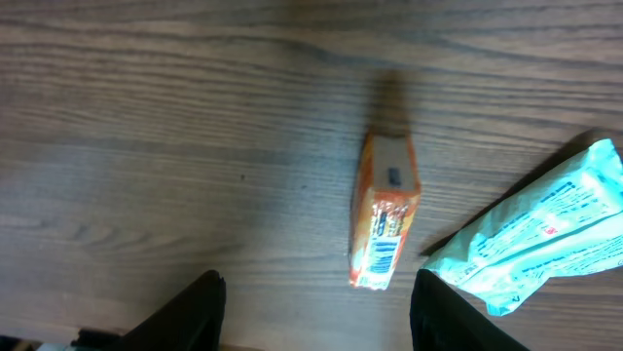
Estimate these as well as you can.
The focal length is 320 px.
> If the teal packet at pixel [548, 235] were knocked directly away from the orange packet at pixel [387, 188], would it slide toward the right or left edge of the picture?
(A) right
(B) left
(A)
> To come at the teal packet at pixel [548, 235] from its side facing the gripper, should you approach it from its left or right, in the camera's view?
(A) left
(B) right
(A)
